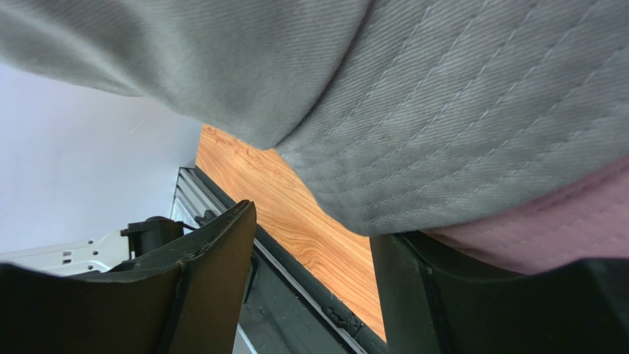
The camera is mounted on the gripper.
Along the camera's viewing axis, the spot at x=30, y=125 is 570 mm out.
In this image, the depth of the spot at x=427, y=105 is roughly 72 mm.
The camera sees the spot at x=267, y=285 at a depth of 436 mm.
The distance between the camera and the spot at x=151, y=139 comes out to 694 mm.
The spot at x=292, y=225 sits 403 mm from the camera.
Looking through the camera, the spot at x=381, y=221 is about 102 mm away.
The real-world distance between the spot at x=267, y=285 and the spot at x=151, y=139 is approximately 452 mm.
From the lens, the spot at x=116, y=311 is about 51 mm away.
